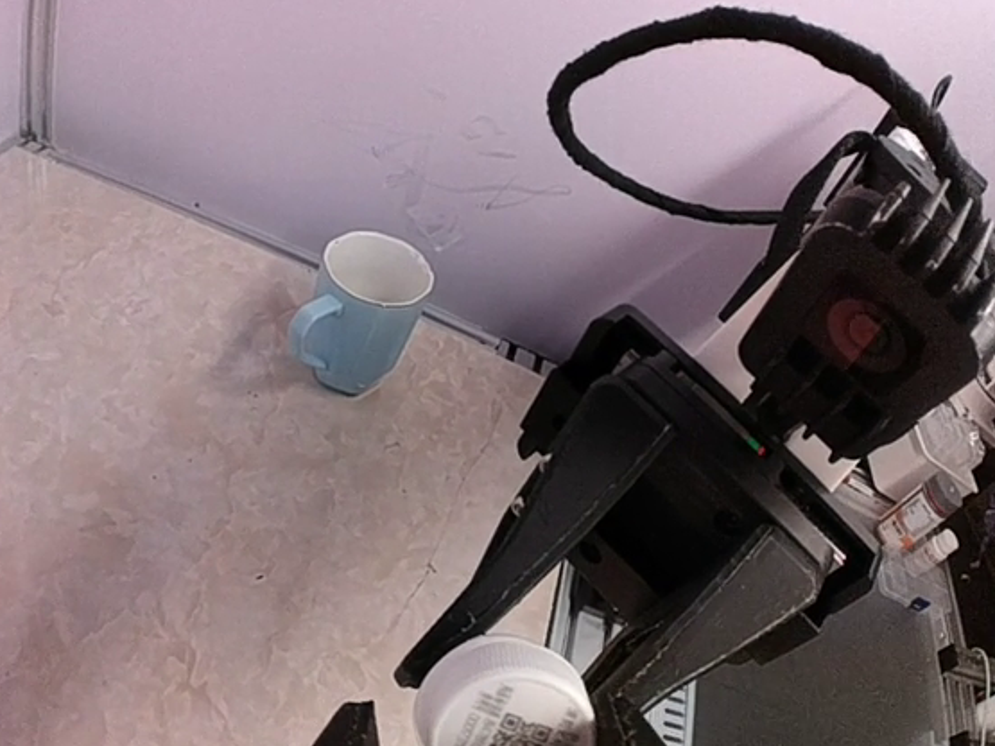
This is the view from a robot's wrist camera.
1. Which is the smaller object in reality, the white cap at pixel (504, 716) or the pale blue mug?
white cap
2. If the pale blue mug stays put, does the white cap at pixel (504, 716) need a nudge closer to the camera or farther from the camera to meet it?
farther
3. Which way across the photo must the pale blue mug be dragged so that it reaches the white bottle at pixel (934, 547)? Answer right or left.
right
4. If someone slid the pale blue mug over to the white bottle, would it travel up or down in the frame?
down
5. In screen terms, is the pale blue mug up or down from the white cap at pixel (504, 716)?
up
